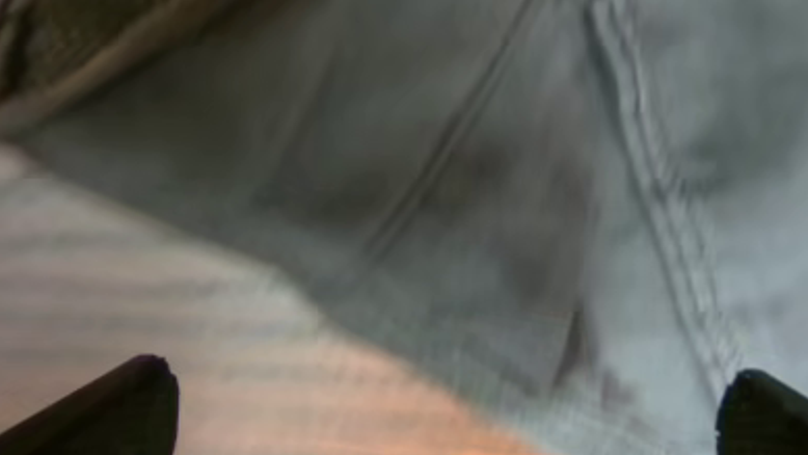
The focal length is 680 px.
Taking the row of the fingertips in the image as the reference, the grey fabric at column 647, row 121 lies above it.
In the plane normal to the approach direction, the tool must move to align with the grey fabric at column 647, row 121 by 3 cm right and 3 cm up.
